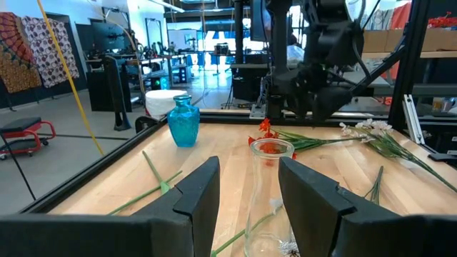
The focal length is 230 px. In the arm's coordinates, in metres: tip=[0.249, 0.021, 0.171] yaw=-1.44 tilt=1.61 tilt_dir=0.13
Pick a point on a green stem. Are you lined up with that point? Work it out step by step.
Green stem: at (154, 189)
Going straight down, the gripper lands: below the picture
Error right in the picture ≈ -0.155 m
Error up in the picture ≈ 0.269 m
Picture right, in the arm's axes = (cos(yaw), sin(yaw)) = (cos(-1.44), sin(-1.44)) = (0.130, -0.991)
Picture up, in the arm's axes = (-sin(yaw), cos(yaw)) = (0.991, 0.130)
Move = error right × picture right + error up × picture up = -0.155 × (0.130, -0.991) + 0.269 × (0.991, 0.130) = (0.246, 0.189) m
New position = tip + move = (0.249, 0.021) + (0.246, 0.189) = (0.495, 0.210) m
Distance to move = √(0.246² + 0.189²) = 0.310 m
Lined up (within 0.02 m)? 0.310 ≥ 0.02, so no
